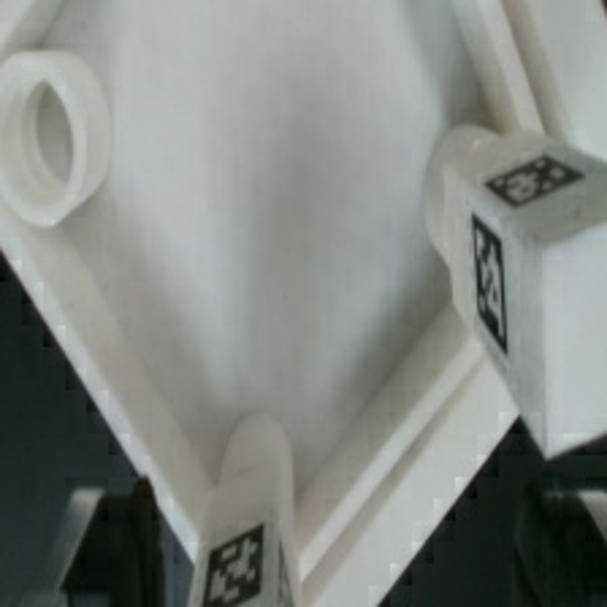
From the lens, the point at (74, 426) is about 7.6 inches away.
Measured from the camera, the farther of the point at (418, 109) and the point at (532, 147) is the point at (418, 109).
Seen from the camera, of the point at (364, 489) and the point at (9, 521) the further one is the point at (9, 521).
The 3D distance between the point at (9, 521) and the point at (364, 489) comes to 6.6 inches.
